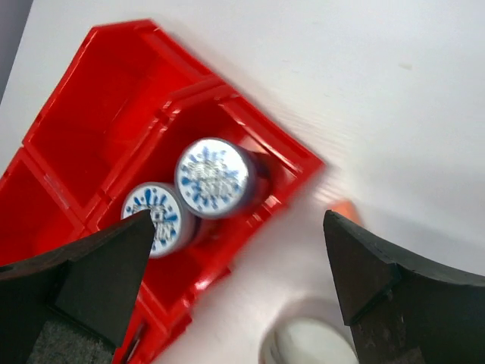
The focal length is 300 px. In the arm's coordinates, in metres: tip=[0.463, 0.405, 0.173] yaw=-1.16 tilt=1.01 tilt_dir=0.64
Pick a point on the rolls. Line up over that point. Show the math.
Rolls: pixel (214, 177)
Where the gripper would land: (274, 215)
Gap right in the picture ~ -0.049 m
Gap up in the picture ~ 0.029 m
Picture right, in the arm's axes = (cos(yaw), sin(yaw)) = (cos(-1.16), sin(-1.16)) = (0.399, -0.917)
Picture up, in the arm's axes = (-sin(yaw), cos(yaw)) = (0.917, 0.399)
Move = gap right * picture right + gap up * picture up = -0.049 * (0.399, -0.917) + 0.029 * (0.917, 0.399) = (0.007, 0.057) m
Goal = tip + move = (0.463, 0.405) + (0.007, 0.057) = (0.470, 0.462) m
Distance to move = sqrt(0.007**2 + 0.057**2) = 0.057 m
Lined up before moving (within 0.02 m)? 0.057 >= 0.02, so no
